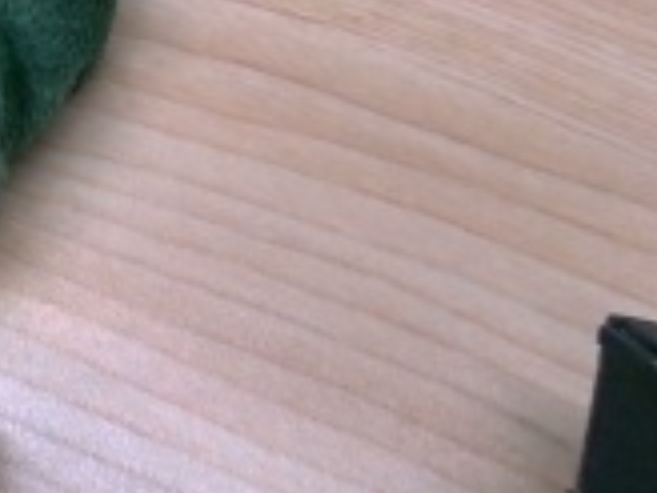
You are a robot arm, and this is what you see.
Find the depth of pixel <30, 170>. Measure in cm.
12.1 cm.
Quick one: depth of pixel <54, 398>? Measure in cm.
10.2 cm.
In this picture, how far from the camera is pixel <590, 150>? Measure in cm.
13.6 cm.
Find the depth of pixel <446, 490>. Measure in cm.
10.2 cm.
